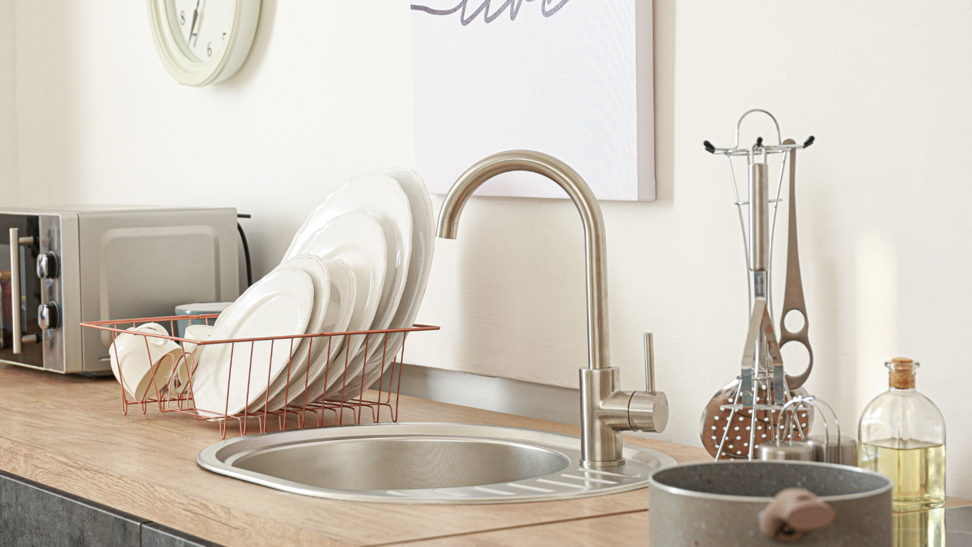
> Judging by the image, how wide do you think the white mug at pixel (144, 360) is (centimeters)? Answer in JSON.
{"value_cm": 8.6}
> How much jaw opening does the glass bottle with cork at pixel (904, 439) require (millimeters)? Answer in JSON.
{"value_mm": 80}
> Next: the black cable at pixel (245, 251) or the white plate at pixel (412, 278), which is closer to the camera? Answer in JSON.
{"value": "white plate"}
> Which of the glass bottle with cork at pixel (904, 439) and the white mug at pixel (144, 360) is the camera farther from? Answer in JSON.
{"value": "white mug"}
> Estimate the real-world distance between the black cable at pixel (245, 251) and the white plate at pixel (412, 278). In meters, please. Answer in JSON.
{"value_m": 0.503}
